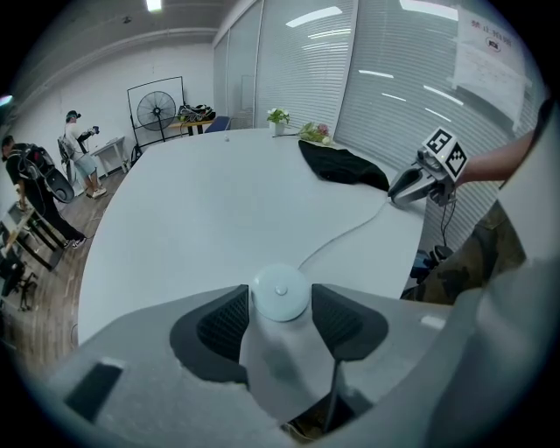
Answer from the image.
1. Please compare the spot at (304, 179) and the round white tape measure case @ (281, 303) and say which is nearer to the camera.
The round white tape measure case @ (281, 303)
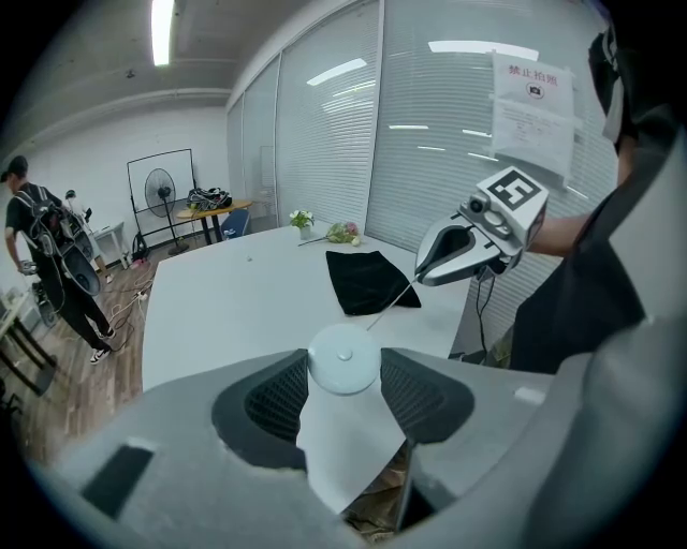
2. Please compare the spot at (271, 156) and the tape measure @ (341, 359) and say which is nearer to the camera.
The tape measure @ (341, 359)
